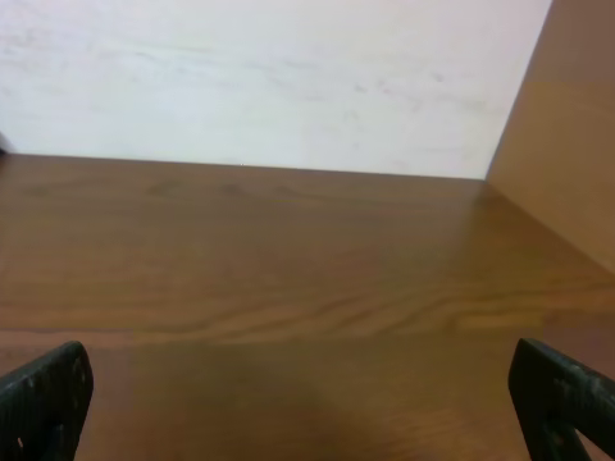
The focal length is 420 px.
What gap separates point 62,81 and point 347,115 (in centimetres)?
37.0

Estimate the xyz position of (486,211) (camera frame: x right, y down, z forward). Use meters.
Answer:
(0.256, -0.027, 0.604)

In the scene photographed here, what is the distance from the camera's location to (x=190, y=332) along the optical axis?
0.313 m

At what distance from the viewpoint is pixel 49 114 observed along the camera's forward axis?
0.501 meters

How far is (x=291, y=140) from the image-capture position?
1.953 ft

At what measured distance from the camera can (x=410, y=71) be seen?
1.917 feet

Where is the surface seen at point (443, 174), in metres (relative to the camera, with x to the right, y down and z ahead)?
(0.224, -0.092, 0.691)

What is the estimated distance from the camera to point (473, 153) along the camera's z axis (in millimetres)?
682

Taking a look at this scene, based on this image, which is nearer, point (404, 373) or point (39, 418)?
point (39, 418)

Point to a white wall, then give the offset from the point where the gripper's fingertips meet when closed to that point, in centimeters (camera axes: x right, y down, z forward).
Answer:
[247, 77], offset (-7.4, -23.3, 44.1)

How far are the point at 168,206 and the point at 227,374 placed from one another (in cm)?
24.1

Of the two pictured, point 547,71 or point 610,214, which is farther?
point 547,71

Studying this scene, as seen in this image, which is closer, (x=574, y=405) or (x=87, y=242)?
(x=574, y=405)

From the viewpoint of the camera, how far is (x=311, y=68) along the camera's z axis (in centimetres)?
55.0

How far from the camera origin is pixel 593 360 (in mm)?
365

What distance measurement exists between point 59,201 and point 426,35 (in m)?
0.503

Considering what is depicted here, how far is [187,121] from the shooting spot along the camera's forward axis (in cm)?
54.6

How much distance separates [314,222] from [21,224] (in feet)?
0.994
